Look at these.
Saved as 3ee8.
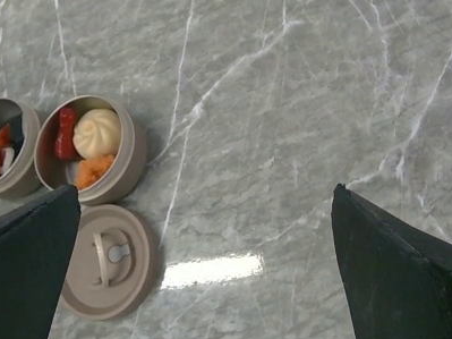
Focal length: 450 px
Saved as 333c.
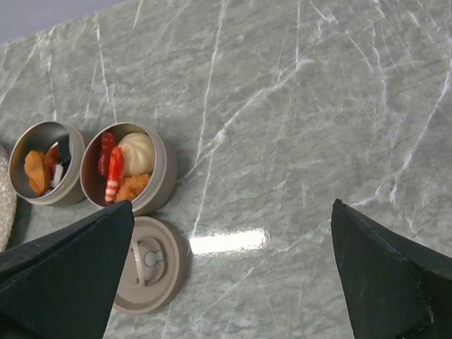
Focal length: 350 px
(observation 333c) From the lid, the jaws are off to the right as seen in the photo.
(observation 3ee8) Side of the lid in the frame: left.
